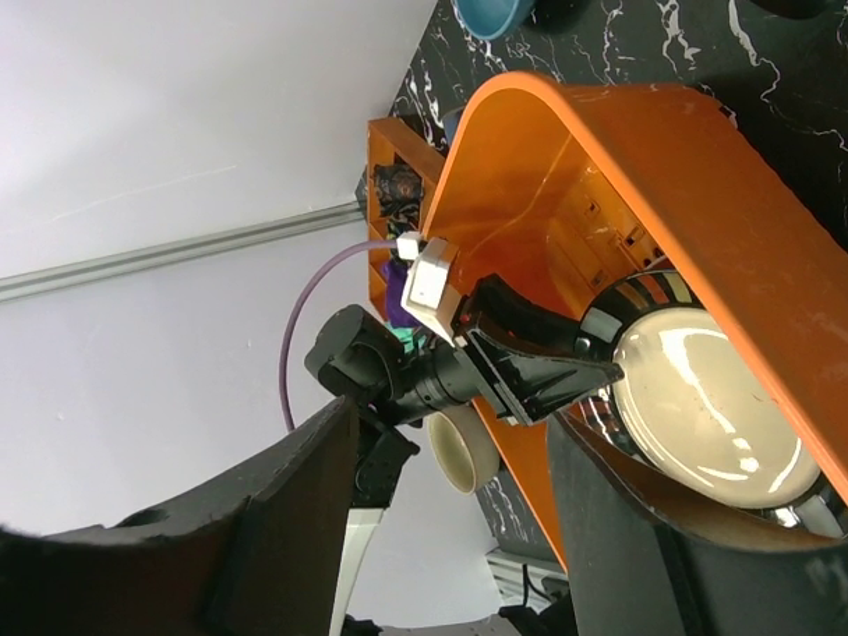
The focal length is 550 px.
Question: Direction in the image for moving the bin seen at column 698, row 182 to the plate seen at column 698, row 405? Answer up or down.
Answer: down

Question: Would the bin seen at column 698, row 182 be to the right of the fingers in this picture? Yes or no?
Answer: yes

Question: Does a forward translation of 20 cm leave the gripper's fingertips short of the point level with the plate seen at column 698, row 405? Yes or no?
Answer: no

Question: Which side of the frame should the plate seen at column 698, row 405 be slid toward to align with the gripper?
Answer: left

